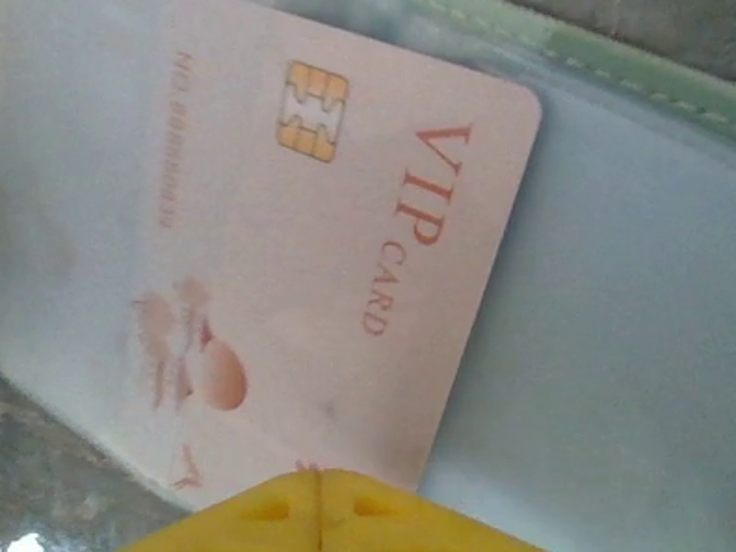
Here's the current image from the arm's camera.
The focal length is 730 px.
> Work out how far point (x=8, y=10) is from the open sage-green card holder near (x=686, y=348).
11.7 centimetres.
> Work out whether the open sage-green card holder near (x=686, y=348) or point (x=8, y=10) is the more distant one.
Point (x=8, y=10).
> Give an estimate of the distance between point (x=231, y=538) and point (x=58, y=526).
12.0 centimetres.
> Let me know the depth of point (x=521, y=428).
10.1 centimetres.
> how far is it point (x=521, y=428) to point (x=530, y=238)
2.7 centimetres.
